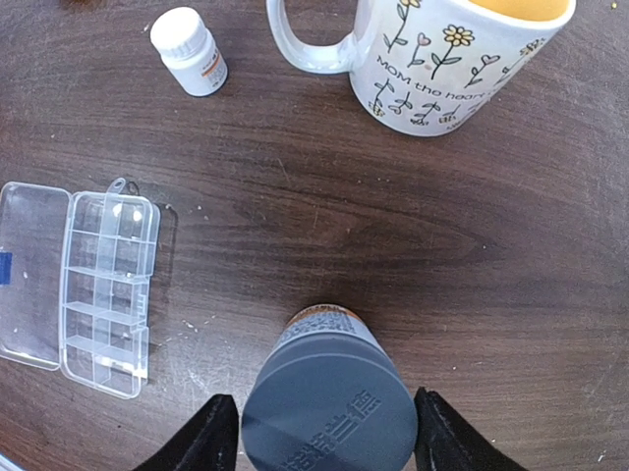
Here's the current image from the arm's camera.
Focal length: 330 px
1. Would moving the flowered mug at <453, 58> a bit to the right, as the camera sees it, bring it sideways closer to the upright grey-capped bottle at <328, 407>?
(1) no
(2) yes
1
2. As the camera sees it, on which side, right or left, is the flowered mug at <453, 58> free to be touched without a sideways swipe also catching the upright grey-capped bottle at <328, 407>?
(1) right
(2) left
1
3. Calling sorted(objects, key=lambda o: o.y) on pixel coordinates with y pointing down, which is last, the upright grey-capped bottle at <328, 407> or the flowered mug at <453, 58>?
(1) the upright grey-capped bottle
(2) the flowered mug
1
